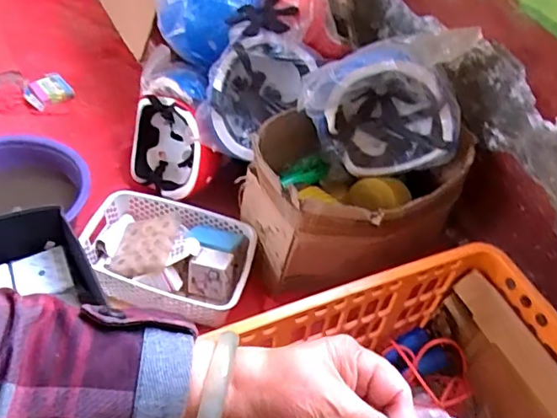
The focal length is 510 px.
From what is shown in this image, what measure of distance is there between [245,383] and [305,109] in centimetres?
60.6

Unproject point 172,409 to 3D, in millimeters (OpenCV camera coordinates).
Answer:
(-61, 115, 291)

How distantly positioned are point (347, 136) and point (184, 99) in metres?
0.34

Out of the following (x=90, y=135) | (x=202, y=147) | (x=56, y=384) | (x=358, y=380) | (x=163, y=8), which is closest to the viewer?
(x=56, y=384)

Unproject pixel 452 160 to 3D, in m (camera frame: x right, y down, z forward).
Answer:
(0.303, -0.085, 0.909)

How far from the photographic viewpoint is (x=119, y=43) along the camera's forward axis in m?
1.37

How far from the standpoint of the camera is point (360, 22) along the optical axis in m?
1.12

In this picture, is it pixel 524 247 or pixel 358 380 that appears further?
pixel 524 247

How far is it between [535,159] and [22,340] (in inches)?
31.56

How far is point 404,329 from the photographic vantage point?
2.639 feet

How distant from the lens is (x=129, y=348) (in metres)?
0.30

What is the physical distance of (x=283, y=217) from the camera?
0.84 meters

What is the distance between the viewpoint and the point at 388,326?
0.77m

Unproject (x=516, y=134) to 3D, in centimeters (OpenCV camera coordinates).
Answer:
(38.6, -12.1, 84.8)

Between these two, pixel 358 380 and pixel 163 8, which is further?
pixel 163 8

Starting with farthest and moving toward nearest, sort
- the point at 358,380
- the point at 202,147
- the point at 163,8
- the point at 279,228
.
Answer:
the point at 202,147, the point at 163,8, the point at 279,228, the point at 358,380

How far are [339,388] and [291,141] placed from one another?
738 mm

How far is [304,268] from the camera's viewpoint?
0.93 meters

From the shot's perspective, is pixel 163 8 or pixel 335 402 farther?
pixel 163 8

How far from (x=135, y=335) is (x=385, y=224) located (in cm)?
55.9

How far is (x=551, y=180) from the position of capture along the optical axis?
0.83 metres

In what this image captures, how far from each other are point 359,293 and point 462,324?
0.21m

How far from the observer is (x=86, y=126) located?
1.26 meters
